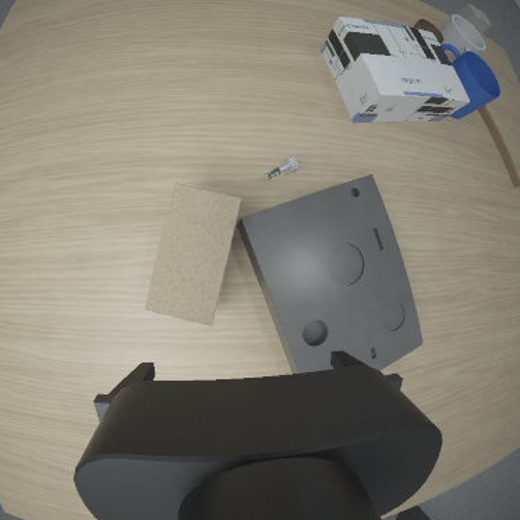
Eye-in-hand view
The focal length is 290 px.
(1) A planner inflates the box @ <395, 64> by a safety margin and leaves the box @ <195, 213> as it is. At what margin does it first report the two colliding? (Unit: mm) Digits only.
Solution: 200
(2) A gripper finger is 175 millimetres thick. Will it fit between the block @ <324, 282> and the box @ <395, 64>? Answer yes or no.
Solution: no
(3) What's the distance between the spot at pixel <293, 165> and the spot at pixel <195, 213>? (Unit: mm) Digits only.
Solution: 134
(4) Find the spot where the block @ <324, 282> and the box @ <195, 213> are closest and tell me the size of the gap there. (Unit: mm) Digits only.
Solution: 5
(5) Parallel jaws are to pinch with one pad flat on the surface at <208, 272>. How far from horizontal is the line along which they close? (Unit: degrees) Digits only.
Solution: 90
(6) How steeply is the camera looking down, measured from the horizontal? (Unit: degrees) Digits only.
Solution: 80
